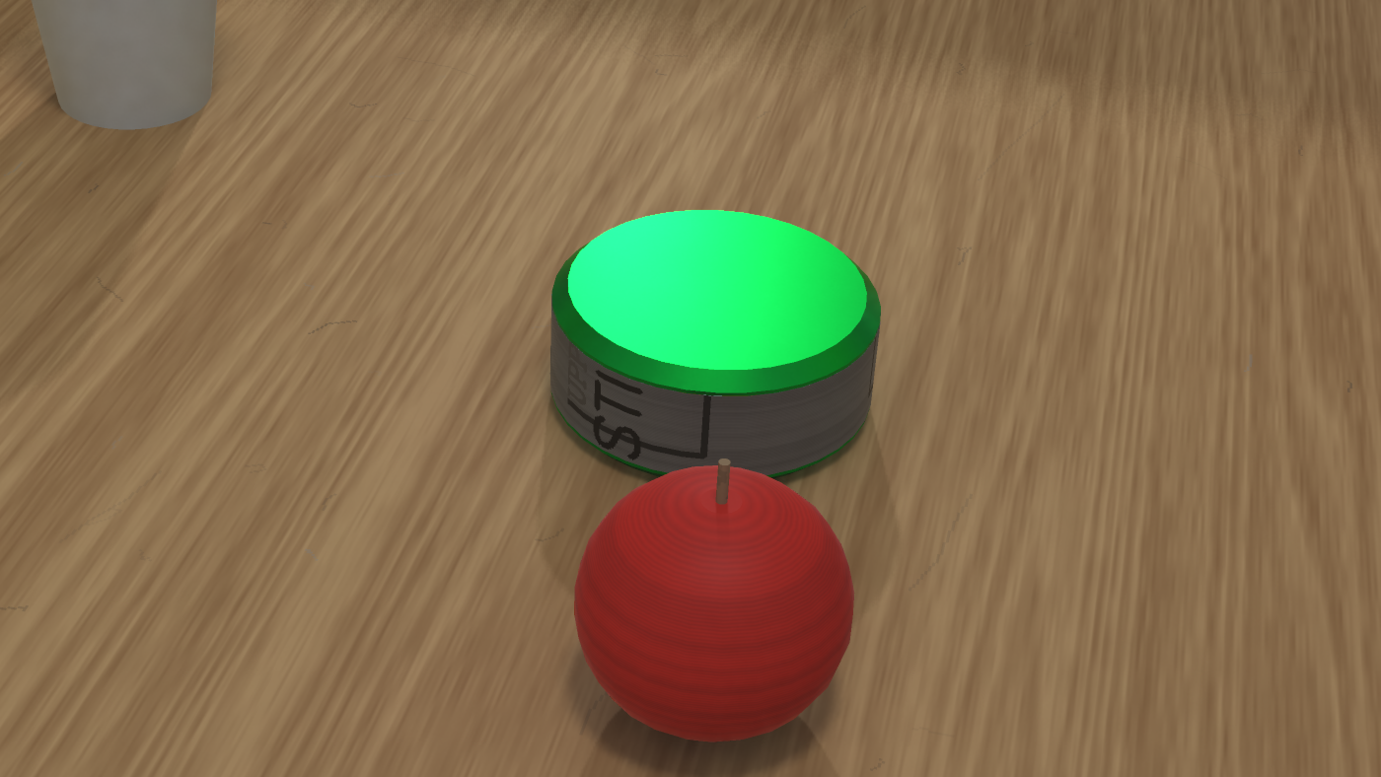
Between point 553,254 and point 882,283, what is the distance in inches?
3.76

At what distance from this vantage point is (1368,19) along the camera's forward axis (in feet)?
2.677

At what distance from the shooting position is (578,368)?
1.846ft

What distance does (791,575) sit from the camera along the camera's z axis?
46.2 centimetres

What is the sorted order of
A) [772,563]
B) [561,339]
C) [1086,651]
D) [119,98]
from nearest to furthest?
[772,563] → [1086,651] → [561,339] → [119,98]

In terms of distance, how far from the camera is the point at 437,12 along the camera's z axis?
0.782 metres

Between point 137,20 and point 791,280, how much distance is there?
0.755 ft

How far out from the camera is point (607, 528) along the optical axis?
18.73 inches

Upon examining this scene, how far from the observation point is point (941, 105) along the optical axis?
74.3cm

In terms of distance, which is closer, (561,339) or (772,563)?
(772,563)

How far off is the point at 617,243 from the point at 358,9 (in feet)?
0.756

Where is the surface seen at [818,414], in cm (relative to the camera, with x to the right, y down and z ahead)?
(3.2, 0.7, 55.9)

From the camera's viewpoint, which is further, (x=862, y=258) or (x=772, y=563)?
(x=862, y=258)

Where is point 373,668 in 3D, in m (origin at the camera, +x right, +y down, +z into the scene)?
(-0.071, 0.063, 0.504)

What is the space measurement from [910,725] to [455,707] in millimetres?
101

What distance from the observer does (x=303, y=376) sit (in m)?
0.596

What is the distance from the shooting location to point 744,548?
0.461 metres

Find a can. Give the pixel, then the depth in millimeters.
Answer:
(713, 343), 556 millimeters
